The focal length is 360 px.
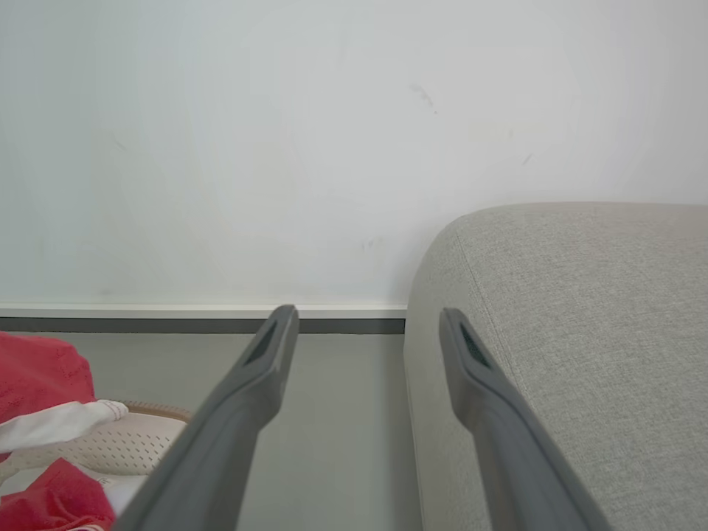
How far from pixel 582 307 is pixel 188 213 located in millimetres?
546

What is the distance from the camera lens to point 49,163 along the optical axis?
0.537 meters

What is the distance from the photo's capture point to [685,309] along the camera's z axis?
221mm

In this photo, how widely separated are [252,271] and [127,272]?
22.0cm

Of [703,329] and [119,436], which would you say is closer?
[703,329]

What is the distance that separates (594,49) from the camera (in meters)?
0.435

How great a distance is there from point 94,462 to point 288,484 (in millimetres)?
248

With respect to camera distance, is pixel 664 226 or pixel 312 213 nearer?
pixel 664 226

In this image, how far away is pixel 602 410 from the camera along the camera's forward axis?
18.4cm

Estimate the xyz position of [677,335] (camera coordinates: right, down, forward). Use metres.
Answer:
(0.203, 0.044, 0.206)

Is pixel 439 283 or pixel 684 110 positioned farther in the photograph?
pixel 684 110

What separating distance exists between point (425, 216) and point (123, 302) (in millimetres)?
568

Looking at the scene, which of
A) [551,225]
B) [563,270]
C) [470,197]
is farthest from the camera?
[470,197]

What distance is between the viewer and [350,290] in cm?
65.0

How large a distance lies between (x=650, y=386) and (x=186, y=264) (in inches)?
25.11

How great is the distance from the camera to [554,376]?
0.694 ft

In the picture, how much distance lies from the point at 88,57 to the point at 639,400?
0.654m

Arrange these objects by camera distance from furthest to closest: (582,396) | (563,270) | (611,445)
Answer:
(563,270)
(582,396)
(611,445)

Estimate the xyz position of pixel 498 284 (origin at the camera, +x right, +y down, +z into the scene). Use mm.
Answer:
(121, 15, 296)

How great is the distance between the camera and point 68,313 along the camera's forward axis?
67.8cm

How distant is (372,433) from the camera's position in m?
0.527

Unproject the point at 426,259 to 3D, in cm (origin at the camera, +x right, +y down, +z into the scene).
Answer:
(8.6, -0.8, 42.4)

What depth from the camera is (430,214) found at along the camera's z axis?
1.851 feet
